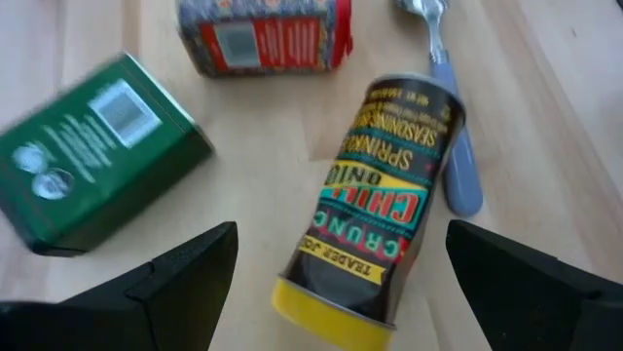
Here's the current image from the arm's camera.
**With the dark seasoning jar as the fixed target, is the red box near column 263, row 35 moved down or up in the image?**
Down

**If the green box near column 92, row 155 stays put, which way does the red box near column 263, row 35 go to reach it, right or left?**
Left

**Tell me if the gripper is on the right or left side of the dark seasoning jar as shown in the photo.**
Left

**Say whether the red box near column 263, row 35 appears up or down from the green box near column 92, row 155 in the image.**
Up

